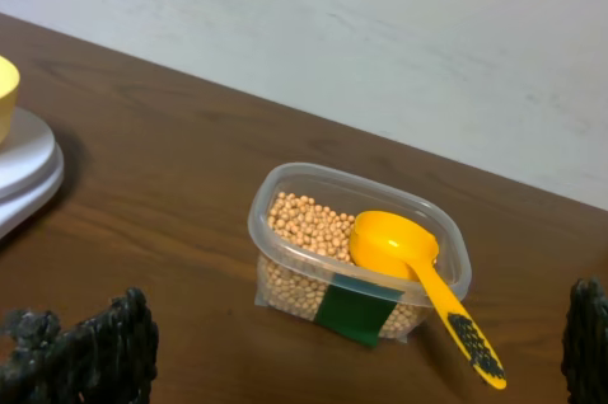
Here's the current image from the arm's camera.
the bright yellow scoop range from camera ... 0.29 meters
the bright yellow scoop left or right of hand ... Right
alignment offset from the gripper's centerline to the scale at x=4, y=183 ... Left by 0.23 meters, down by 0.04 meters
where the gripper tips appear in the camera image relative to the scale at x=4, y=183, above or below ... Below
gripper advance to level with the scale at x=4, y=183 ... 0.17 meters
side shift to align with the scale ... Left by 0.23 meters
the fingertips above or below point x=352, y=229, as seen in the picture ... Below
